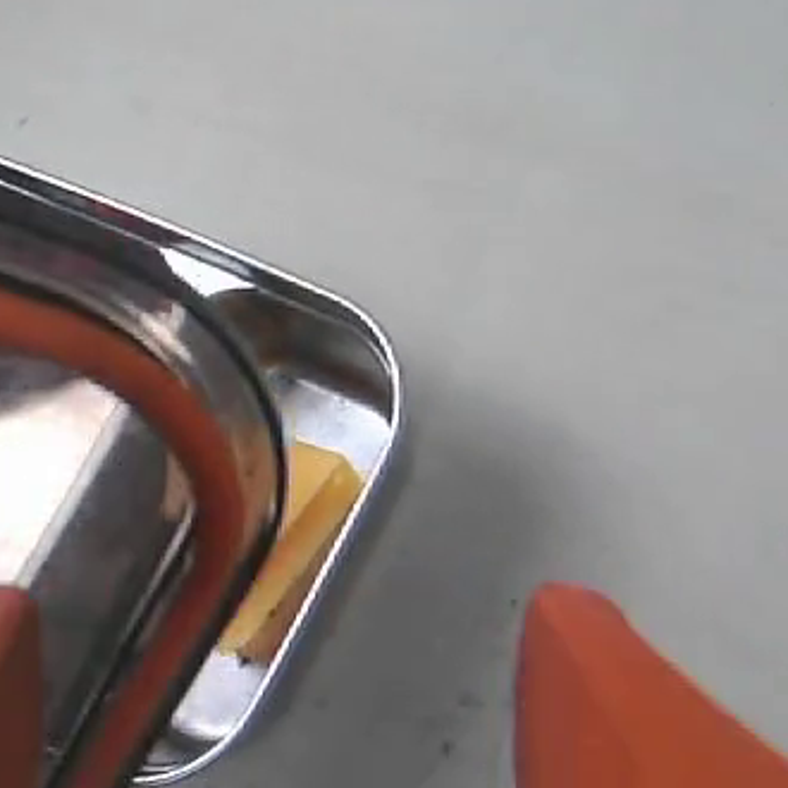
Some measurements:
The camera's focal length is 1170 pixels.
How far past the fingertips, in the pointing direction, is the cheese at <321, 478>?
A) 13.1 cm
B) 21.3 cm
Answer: B
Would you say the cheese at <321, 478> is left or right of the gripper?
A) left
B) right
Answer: B
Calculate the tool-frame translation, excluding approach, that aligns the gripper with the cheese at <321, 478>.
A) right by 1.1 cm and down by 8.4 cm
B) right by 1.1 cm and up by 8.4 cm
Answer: A
